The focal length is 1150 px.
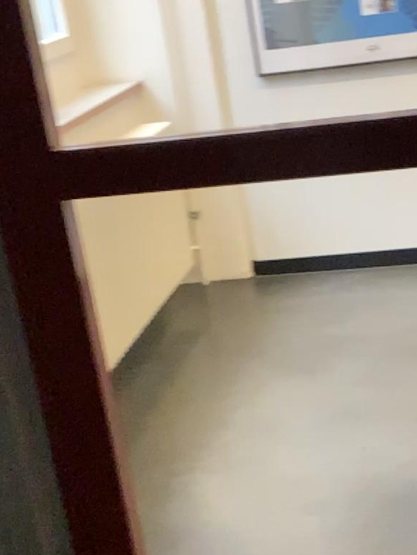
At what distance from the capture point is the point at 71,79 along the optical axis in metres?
4.78

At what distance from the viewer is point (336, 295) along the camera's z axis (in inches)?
178

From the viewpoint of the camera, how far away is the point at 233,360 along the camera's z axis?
13.1 feet

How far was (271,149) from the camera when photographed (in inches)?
76.1

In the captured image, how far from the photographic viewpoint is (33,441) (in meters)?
2.23

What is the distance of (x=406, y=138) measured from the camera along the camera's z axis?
1895mm

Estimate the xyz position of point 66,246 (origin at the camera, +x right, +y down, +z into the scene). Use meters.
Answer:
(-0.26, -0.06, 2.16)

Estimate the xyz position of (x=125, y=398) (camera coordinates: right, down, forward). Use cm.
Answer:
(-27, 39, 377)

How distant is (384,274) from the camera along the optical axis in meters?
4.65

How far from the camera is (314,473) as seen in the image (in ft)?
10.2

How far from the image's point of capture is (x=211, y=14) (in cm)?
461
